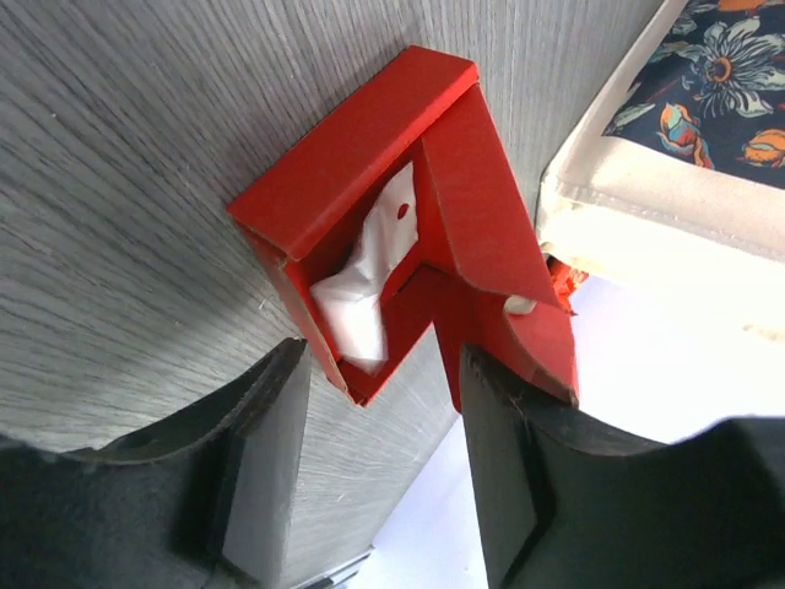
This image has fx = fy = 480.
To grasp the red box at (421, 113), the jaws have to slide right.
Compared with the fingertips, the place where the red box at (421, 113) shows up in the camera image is higher.
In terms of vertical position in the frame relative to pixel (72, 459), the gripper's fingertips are further up.
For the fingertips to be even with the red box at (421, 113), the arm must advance 3.9 cm.
